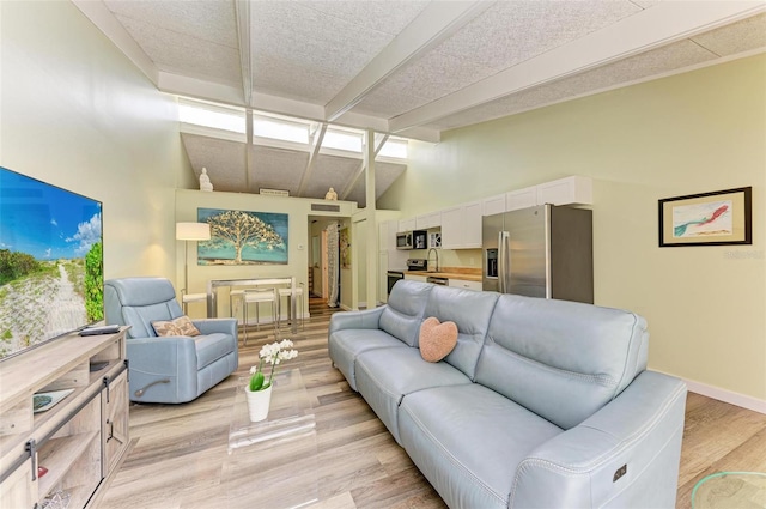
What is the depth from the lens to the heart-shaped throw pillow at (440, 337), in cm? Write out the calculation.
Edges: (434, 317), (434, 363)
Actual size across the line of sight ≈ 32.6 cm
Size in pixels = 363 - 317 = 46 px
Focal length ≈ 300 px
Depth = focal length · actual size / size in pixels = 300 · 32.6 / 46 = 212.6 cm
